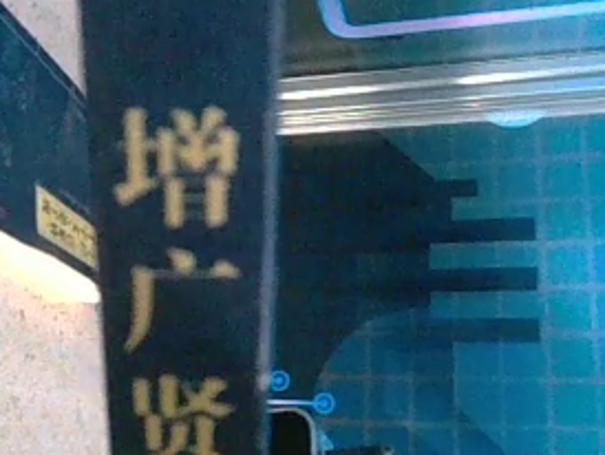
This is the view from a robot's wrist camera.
How far is the surface at (480, 76) from the surface at (323, 213) in inches? Answer in a sentence. Answer: Between the surface at (480, 76) and the surface at (323, 213), the distance is 7.0 inches.
Along the viewing direction, how far away is the surface at (542, 387) in inches? Answer in a sentence. Answer: In this image, the depth of the surface at (542, 387) is roughly 27.5 inches.
How far away from the viewer does the surface at (314, 343) sit in inches? Answer in a sentence. Answer: From the viewpoint of this photo, the surface at (314, 343) is 29.3 inches away.
What's the range from the camera to the surface at (409, 175) in inches? Answer in a sentence. Answer: The distance between the lens and the surface at (409, 175) is 30.9 inches.
For the surface at (164, 261) and the surface at (323, 213), whose distance to the camera is larger? Answer in a sentence. Answer: Of the surface at (164, 261) and the surface at (323, 213), the one with the larger depth is the surface at (323, 213).
Need depth of the surface at (480, 76) from the camera. Report lengths in inches. Answer in a sentence. Answer: The surface at (480, 76) sits 30.5 inches from the camera.
Can you estimate how far the surface at (314, 343) is from the surface at (409, 175) in inches? Answer in a sentence. Answer: The Euclidean distance from the surface at (409, 175) to the surface at (314, 343) measures 6.8 inches.
Could you estimate how far the surface at (296, 383) is from the camera in inches? Answer in a sentence. Answer: The surface at (296, 383) sits 29.0 inches from the camera.
